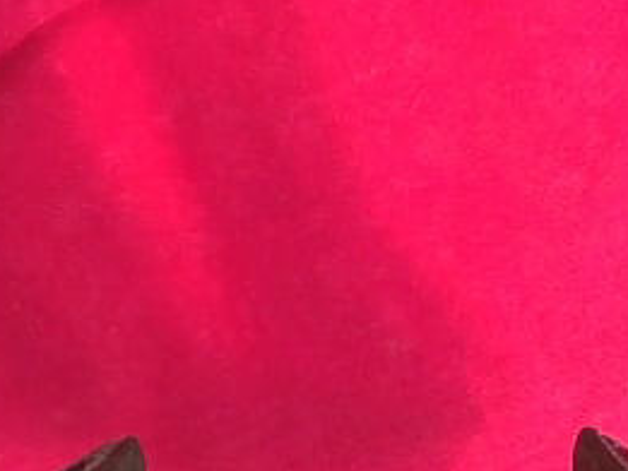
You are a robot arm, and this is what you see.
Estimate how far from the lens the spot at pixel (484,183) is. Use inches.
Approx. 6.0 in
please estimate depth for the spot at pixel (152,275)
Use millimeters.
Approx. 153 mm
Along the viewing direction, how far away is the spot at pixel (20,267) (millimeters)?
Approx. 151 mm
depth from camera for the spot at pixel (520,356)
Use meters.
Approx. 0.160 m
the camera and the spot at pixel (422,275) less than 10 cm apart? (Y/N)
N
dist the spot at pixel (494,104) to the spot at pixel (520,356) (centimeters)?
Approx. 4.3 cm
